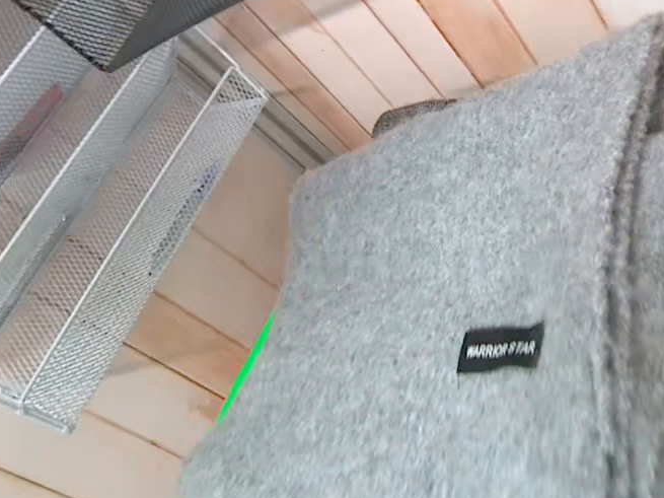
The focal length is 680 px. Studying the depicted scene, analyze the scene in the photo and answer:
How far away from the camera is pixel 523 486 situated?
9.32 inches

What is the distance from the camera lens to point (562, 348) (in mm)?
241

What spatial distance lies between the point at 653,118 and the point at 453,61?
342 mm

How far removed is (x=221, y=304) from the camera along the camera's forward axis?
2.416 feet

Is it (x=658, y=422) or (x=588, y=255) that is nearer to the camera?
(x=658, y=422)

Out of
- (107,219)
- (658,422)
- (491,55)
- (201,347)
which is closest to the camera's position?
(658,422)

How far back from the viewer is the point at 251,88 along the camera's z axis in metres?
0.69

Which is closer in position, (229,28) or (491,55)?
(491,55)

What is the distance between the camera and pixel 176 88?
2.157ft

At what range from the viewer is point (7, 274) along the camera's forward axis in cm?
58.0

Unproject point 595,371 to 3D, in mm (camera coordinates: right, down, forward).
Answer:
(91, 39, 222)

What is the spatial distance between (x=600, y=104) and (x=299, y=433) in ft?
0.72

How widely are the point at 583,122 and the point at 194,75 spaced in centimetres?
46.2

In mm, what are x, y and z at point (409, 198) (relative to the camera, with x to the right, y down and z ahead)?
(45, -27, 381)

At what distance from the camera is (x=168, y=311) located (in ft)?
2.33

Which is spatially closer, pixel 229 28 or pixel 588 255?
pixel 588 255

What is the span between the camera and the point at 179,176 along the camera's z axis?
2.139ft

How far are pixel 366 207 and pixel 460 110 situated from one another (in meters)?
0.08

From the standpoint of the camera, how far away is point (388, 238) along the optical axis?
38.4 centimetres

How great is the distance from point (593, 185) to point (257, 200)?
0.52m

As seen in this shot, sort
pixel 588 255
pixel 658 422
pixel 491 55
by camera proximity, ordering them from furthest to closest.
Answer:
pixel 491 55 → pixel 588 255 → pixel 658 422

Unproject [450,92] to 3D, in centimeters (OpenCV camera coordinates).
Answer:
(11.1, -13.4, 61.4)

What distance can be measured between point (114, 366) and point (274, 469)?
356mm
